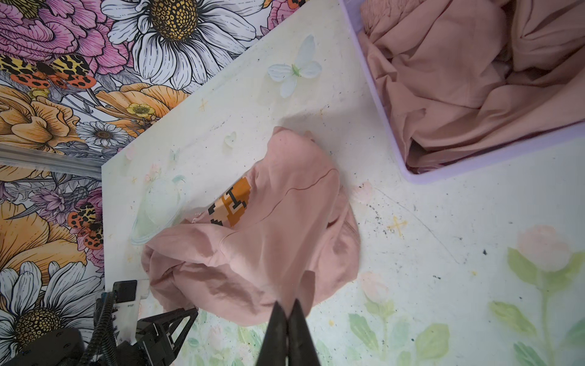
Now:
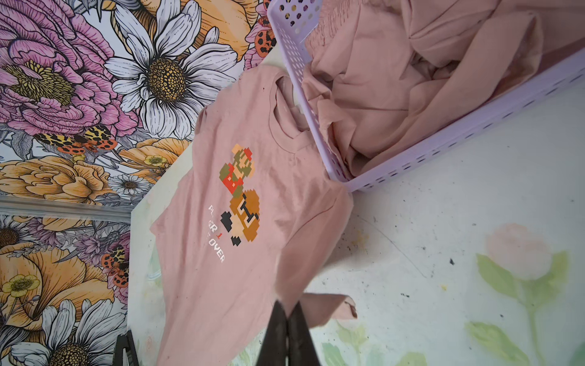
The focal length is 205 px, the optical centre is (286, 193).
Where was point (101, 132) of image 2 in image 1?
[76, 64]
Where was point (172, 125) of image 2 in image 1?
[169, 71]
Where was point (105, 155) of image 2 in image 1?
[78, 94]
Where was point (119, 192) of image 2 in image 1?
[88, 141]
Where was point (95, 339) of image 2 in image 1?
[68, 303]
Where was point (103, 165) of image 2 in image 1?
[72, 106]
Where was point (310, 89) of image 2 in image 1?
[377, 66]
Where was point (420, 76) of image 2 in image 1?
[498, 77]
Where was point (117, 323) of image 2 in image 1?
[93, 287]
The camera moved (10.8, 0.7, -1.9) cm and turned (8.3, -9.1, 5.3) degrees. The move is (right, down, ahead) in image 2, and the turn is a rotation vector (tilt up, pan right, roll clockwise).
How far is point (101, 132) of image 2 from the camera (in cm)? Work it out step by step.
Match in image 1: (76, 64)
Lens distortion: small, but non-square pixels can throw off triangulation
Estimated depth ≈ 52.7 cm
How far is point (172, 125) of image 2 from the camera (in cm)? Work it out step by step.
Match in image 1: (169, 71)
Lens distortion: small, but non-square pixels can throw off triangulation
Estimated depth ≈ 57.3 cm
